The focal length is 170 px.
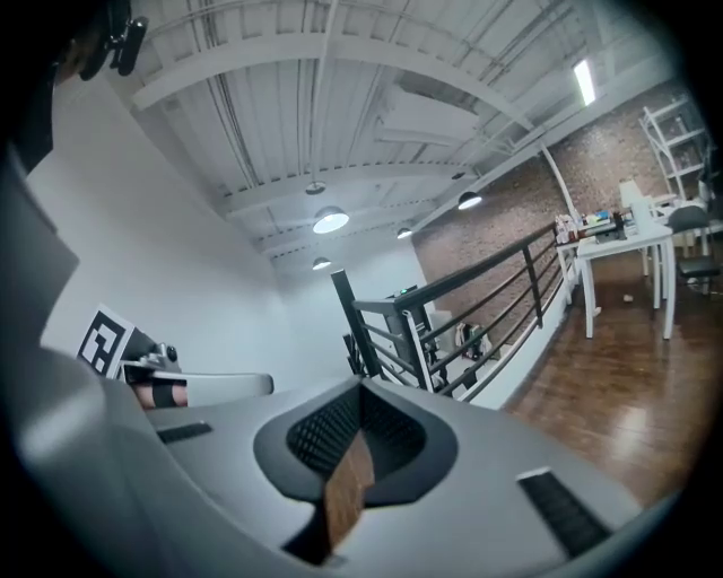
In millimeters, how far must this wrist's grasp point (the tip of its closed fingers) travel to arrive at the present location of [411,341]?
673

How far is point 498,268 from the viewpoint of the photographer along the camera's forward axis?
12.902 feet

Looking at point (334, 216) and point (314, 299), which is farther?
point (314, 299)

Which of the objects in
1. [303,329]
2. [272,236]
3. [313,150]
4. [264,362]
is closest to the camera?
[313,150]

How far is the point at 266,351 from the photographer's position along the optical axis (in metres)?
2.519

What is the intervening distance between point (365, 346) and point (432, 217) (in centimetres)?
541.6

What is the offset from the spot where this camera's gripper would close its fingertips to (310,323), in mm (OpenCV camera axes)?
(-1669, 1183, 5264)

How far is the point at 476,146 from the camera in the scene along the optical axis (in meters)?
2.563

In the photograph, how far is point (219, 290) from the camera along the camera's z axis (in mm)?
1644

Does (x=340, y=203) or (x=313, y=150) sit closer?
(x=313, y=150)

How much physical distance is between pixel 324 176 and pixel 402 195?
8.761 ft

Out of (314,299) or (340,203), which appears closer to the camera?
(340,203)

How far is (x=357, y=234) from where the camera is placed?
6127 millimetres

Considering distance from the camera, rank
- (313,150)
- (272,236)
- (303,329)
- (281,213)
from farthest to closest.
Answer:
(303,329) > (272,236) > (281,213) > (313,150)

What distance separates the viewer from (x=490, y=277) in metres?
4.230

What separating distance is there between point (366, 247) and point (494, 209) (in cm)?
424.3

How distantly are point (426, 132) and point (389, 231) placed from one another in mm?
4755

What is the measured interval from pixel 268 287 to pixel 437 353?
6718mm

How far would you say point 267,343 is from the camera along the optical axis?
2.683 meters

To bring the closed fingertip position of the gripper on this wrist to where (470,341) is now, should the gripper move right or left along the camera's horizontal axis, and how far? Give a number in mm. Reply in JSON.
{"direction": "right", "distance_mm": 623}

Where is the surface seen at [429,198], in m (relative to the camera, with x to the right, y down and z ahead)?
(2.270, -2.910, 5.070)

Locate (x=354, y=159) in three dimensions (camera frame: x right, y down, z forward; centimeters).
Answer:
(-11.5, -200.5, 234.8)

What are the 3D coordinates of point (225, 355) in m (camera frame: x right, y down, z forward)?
(-1.373, 0.702, 1.382)

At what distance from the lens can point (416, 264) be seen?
6.776m

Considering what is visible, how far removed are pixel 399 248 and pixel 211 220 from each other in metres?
6.020

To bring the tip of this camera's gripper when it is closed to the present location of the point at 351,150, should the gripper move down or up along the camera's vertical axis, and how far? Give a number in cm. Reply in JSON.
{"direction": "up", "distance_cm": 204.4}

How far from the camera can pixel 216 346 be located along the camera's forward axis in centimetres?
128.6
